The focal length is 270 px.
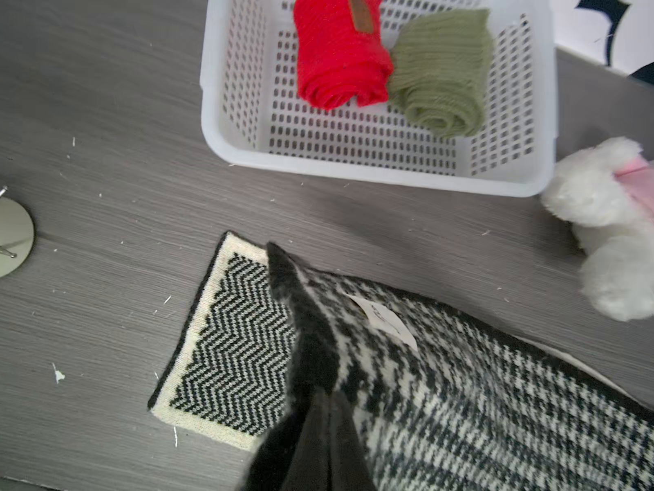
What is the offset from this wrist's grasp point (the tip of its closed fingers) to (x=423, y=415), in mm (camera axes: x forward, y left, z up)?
(90, -61, -58)

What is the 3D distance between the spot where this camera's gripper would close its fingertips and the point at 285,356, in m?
0.243

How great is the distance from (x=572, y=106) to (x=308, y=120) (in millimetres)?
394

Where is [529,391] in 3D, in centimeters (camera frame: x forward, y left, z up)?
(33.6, -25.7, -17.3)

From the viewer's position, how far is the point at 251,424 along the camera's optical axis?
313 mm

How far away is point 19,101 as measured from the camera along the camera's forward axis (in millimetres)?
333

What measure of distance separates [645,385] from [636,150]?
11.48 inches

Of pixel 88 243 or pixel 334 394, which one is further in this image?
pixel 88 243

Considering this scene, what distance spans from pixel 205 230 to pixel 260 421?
0.213 m

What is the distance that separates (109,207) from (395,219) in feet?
1.104

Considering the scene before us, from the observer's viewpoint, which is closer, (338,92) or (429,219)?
(338,92)

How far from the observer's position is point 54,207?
324 mm

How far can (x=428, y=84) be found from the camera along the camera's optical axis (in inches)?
12.07

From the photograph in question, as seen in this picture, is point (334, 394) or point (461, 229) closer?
point (334, 394)

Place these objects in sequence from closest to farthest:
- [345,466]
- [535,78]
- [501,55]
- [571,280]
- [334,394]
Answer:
1. [345,466]
2. [334,394]
3. [535,78]
4. [501,55]
5. [571,280]

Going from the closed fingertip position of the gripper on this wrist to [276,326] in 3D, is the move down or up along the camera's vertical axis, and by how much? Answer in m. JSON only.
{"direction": "down", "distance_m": 0.037}

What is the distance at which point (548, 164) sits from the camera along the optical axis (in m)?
0.264

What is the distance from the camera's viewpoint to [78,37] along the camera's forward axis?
1.130 feet

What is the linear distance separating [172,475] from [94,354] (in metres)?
0.148

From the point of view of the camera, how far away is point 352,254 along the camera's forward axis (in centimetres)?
34.0

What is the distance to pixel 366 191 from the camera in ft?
1.148

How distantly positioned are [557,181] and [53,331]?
560mm

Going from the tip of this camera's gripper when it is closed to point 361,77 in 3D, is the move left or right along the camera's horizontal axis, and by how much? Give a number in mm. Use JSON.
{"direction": "right", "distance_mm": 32}

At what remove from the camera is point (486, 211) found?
35.9cm

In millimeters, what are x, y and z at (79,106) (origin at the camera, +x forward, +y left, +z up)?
(336, 289, 151)

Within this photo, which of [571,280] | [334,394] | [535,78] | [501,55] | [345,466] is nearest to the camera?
[345,466]

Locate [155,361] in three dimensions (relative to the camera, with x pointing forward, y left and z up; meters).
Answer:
(0.314, 0.189, -0.120)
